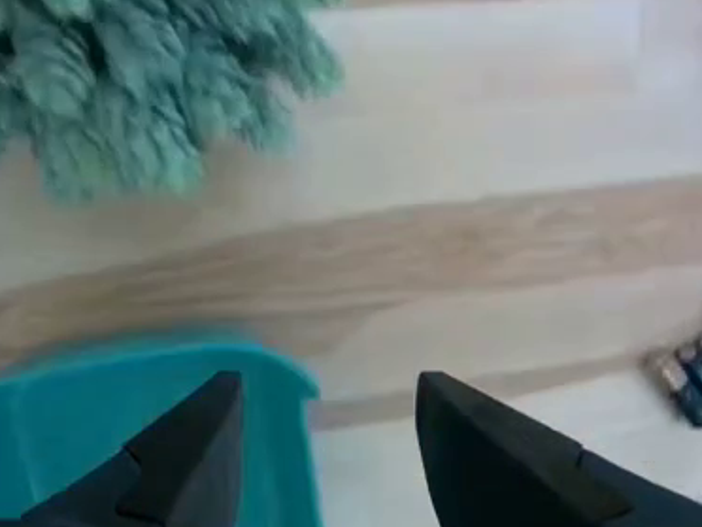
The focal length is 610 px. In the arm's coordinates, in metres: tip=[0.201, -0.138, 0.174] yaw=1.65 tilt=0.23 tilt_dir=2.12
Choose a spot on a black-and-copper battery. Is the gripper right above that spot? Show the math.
Black-and-copper battery: at (697, 407)
Going straight down, the gripper lands at: (210, 242)
Offset right in the picture ≈ 0.249 m
Offset up in the picture ≈ -0.090 m
Picture right, in the arm's axes = (cos(yaw), sin(yaw)) = (cos(1.65), sin(1.65)) = (-0.079, 0.997)
Picture up, in the arm's axes = (-sin(yaw), cos(yaw)) = (-0.997, -0.079)
Move = offset right × picture right + offset up × picture up = 0.249 × (-0.079, 0.997) + (-0.090) × (-0.997, -0.079) = (0.070, 0.255) m
Target = tip + move = (0.201, -0.138) + (0.070, 0.255) = (0.271, 0.117) m
Distance to move = √(0.070² + 0.255²) = 0.264 m
Lined up (within 0.02 m)? 0.264 ≥ 0.02, so no
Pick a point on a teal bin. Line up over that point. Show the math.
Teal bin: at (8, 441)
Going straight down, the gripper lands at: (210, 242)
Offset right in the picture ≈ -0.097 m
Offset up in the picture ≈ -0.091 m
Picture right, in the arm's axes = (cos(yaw), sin(yaw)) = (cos(1.65), sin(1.65)) = (-0.079, 0.997)
Picture up, in the arm's axes = (-sin(yaw), cos(yaw)) = (-0.997, -0.079)
Move = offset right × picture right + offset up × picture up = -0.097 × (-0.079, 0.997) + (-0.091) × (-0.997, -0.079) = (0.098, -0.090) m
Target = tip + move = (0.201, -0.138) + (0.098, -0.090) = (0.299, -0.228) m
Distance to move = √(0.098² + (-0.090)²) = 0.133 m
Already lined up (within 0.02 m)? 0.133 ≥ 0.02, so no
